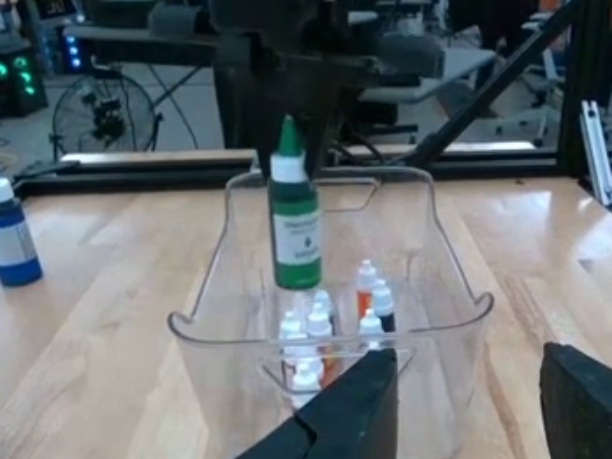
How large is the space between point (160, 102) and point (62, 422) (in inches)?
135.14

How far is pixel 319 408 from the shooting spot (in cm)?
7.7

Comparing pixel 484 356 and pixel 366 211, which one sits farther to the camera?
pixel 366 211

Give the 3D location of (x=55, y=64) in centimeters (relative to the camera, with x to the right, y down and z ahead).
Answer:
(-195.3, -130.9, 503.8)

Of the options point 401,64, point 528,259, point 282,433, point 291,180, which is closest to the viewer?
point 282,433

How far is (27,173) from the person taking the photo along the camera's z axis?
815mm

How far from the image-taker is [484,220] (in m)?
0.628

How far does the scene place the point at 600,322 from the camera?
42.8 cm

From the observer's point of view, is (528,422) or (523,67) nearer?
(528,422)

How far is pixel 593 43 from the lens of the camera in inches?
26.53

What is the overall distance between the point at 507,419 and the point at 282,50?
26.5 centimetres

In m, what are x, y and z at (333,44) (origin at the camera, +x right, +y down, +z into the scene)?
(0.018, -0.109, 0.347)

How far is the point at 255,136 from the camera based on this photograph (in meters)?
0.386

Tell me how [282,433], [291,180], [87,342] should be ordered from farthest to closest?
[87,342] → [291,180] → [282,433]

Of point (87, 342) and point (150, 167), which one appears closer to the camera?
point (87, 342)

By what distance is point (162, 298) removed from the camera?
20.82 inches

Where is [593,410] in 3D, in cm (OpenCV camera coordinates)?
(4.0, 2.5, 7.3)

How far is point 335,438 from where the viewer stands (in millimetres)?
68

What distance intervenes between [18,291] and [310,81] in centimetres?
36.0

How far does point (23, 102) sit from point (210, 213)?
417.9 centimetres

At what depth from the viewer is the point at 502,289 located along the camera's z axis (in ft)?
1.615

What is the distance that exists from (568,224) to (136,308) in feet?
1.479

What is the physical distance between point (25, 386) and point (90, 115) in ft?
10.604
